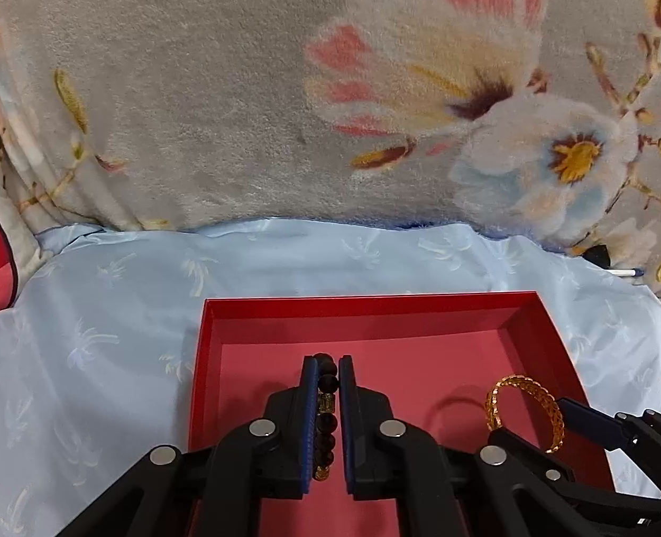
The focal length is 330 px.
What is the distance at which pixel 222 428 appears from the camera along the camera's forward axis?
0.174 meters

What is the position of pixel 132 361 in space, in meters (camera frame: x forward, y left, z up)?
(0.198, 0.144, -0.067)

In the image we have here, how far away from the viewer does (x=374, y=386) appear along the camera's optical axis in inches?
8.18

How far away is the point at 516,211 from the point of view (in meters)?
0.305

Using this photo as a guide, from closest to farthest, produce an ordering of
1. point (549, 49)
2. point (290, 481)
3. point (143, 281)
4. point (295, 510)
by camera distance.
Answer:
1. point (290, 481)
2. point (295, 510)
3. point (549, 49)
4. point (143, 281)

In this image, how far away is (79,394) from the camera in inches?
6.60

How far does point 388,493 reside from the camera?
63 mm

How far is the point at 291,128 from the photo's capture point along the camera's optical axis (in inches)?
9.74

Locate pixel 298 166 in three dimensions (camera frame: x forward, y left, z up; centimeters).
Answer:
(27.8, 2.8, 9.0)

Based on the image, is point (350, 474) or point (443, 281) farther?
point (443, 281)

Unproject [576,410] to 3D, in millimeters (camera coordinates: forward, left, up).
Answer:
(138, -146, -83)

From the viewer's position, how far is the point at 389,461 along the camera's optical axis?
6.7 cm

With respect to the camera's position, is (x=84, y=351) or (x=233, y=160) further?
(x=233, y=160)

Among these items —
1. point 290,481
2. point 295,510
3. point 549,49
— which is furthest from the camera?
point 549,49

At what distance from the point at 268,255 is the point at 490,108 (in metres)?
0.233

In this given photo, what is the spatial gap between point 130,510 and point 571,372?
24.8 cm

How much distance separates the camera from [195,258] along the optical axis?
0.277 m

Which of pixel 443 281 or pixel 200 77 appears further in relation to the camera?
pixel 443 281

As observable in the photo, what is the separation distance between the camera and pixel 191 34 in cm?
17.5

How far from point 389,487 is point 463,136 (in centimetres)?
26.6

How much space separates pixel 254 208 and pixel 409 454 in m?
0.286

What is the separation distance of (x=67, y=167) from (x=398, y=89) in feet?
1.089

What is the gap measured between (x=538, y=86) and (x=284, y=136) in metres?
0.219
